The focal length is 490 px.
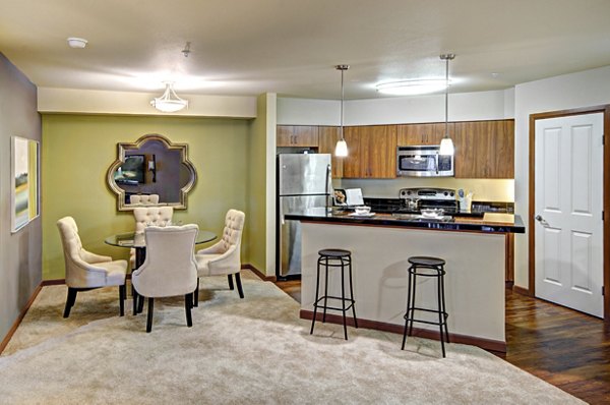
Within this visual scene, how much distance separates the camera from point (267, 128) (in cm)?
630

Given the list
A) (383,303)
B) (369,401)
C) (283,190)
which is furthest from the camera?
(283,190)

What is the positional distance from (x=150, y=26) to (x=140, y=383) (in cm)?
242

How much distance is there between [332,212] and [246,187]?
2.32 m

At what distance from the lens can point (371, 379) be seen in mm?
3344

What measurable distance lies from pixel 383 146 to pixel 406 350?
3485 mm

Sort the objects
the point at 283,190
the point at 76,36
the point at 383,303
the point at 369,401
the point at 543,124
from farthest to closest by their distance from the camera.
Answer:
1. the point at 283,190
2. the point at 543,124
3. the point at 383,303
4. the point at 76,36
5. the point at 369,401

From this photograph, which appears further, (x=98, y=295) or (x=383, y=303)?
(x=98, y=295)

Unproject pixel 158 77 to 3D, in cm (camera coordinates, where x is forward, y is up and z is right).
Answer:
(518, 132, -156)

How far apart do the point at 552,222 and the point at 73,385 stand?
486 cm

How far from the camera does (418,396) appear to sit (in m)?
3.09

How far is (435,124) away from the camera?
21.3 ft

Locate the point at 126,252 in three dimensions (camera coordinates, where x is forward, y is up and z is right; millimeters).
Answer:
(6562, -675, -2394)

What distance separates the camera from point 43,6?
2918 mm

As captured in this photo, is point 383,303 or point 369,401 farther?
point 383,303

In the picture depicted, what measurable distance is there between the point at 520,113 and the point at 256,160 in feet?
11.0

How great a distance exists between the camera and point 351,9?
302cm

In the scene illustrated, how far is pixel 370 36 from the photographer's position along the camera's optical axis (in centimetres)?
363

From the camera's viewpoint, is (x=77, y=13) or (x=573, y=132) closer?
(x=77, y=13)

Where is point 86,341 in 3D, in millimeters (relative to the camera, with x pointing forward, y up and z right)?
(4062, -1152, -1811)

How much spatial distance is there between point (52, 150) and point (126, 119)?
989 mm

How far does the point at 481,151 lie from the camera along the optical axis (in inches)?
244

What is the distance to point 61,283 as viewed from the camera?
630 centimetres
